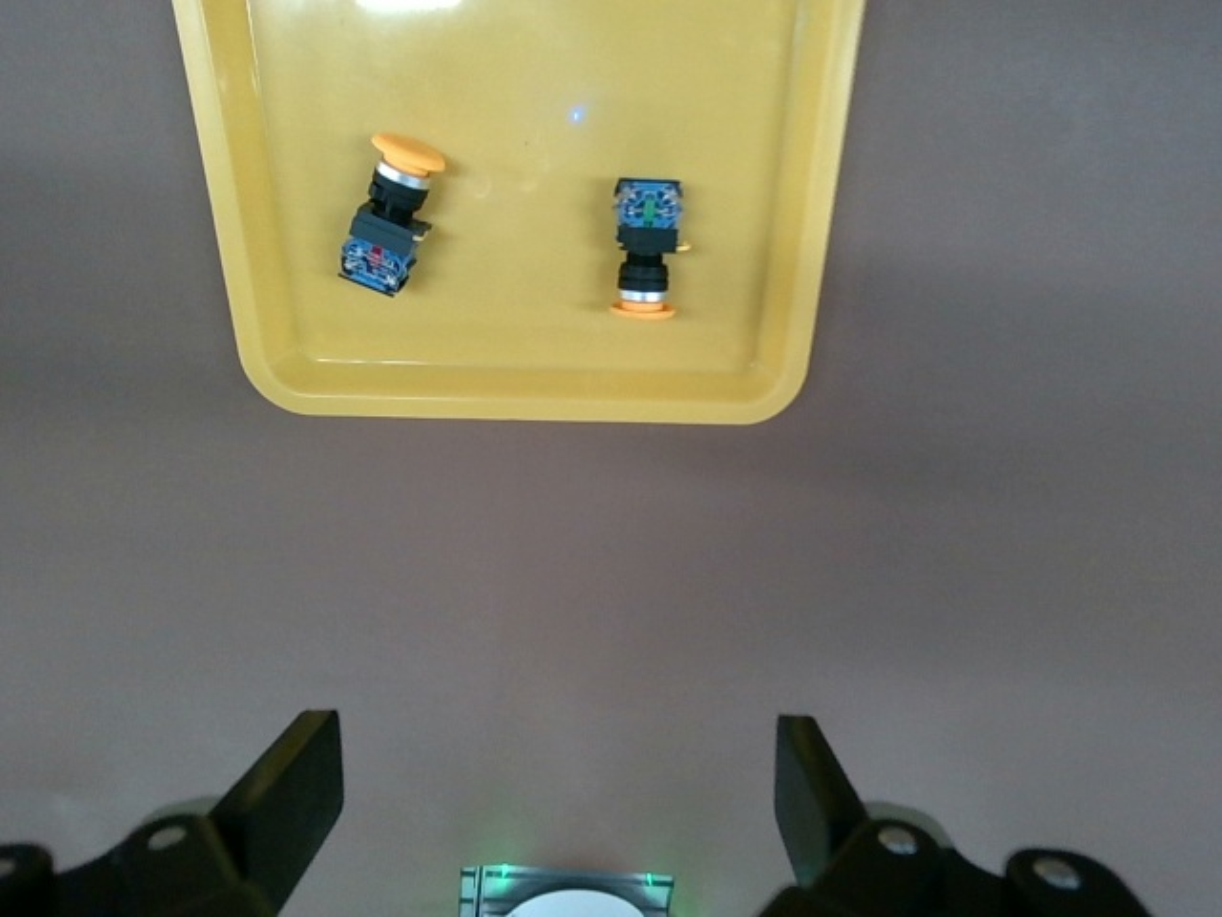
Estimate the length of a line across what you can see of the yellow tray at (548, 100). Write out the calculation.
True size ≈ 33.3 cm
Opposite edges: (214, 212), (831, 212)
Size in pixels = 831 - 214 = 617 px
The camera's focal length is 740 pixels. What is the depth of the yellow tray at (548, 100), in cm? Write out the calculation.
Distance from the camera = focal length * true size / size in pixels = 740 * 33.3 / 617 = 39.9 cm
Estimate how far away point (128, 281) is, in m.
0.43
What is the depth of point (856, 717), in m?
0.60
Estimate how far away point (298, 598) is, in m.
0.53
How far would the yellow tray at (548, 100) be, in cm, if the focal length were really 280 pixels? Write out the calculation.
Distance from the camera = focal length * true size / size in pixels = 280 * 33.3 / 617 = 15.1 cm
